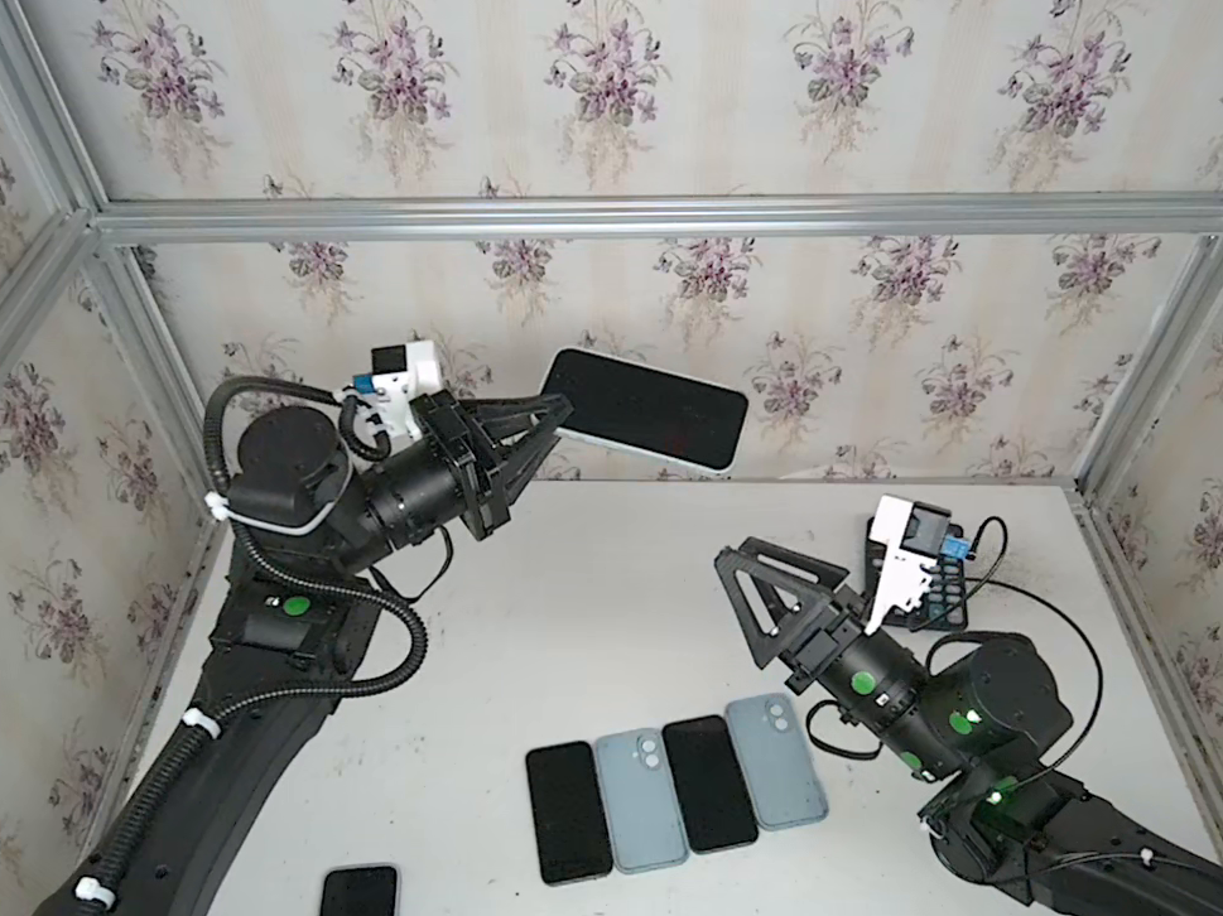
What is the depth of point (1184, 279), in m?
1.059
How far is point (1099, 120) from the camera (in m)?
0.946
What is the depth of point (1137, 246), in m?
1.048
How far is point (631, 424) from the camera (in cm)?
65.3
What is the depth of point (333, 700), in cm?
55.9
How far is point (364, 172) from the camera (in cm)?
99.5
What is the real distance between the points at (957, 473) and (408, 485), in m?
0.921
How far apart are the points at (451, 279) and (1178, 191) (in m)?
0.808
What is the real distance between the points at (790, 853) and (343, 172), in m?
0.856
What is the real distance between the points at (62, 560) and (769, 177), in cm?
84.7
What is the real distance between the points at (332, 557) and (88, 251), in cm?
63.1
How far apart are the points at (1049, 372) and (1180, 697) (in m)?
0.427
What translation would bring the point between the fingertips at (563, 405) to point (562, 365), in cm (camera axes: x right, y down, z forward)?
-0.3, -3.3, 2.1
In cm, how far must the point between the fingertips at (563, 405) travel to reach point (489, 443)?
7.1
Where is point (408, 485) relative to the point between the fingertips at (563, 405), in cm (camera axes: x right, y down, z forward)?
-9.6, 6.2, -5.8
